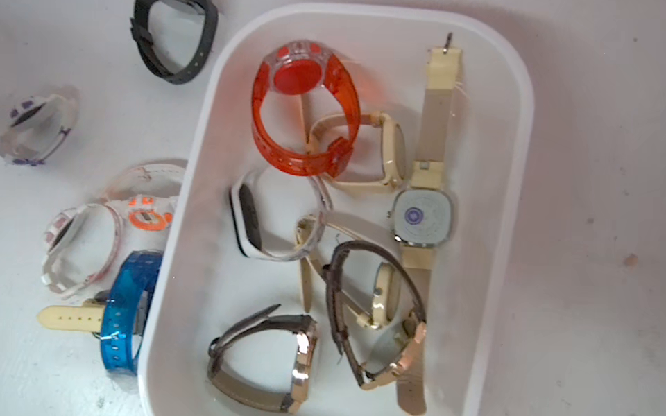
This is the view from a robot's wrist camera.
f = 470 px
What depth would a depth sensor at the camera report for point (325, 256) in cm? Leave out the unit.
30.6
How much distance separates the camera from point (273, 354) in cm? Leave out the unit.
29.5
What's the distance from my viewpoint to point (343, 154) in cm? Leave out the unit.
28.6
What is the distance between the camera and point (45, 175) in cm? Leave out the unit.
32.9
Is point (342, 200) more distant from the camera than 50 centimeters? Return a boolean.
false
what depth is point (2, 412) at
In cm, please. Leave out the unit.
29.1
Give the 3D distance separating point (273, 354) and point (2, 412). In cm, please. Leave out the unit.
21.0
